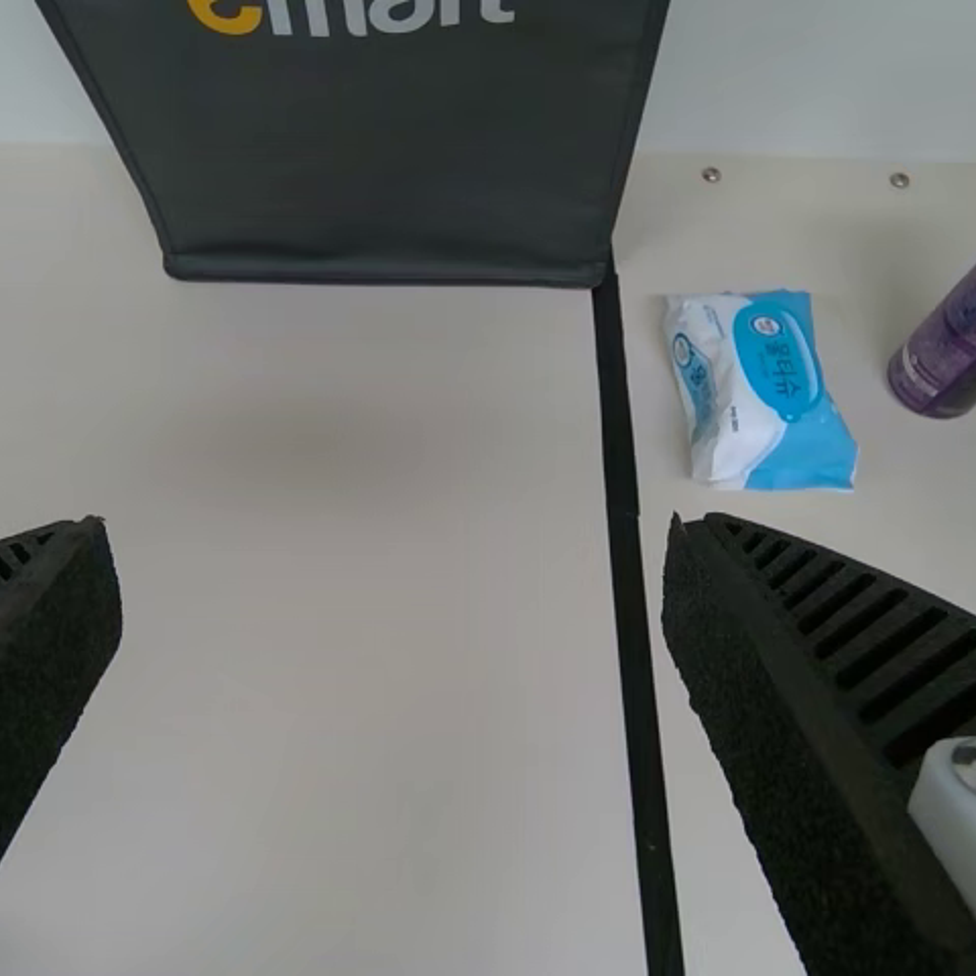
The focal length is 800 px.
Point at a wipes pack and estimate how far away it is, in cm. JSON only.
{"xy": [769, 432], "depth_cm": 43.8}
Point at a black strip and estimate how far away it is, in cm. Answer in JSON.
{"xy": [613, 367], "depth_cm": 51.5}
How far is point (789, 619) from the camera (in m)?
0.088
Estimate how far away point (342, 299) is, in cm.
53.5
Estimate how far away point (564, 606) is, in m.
0.448
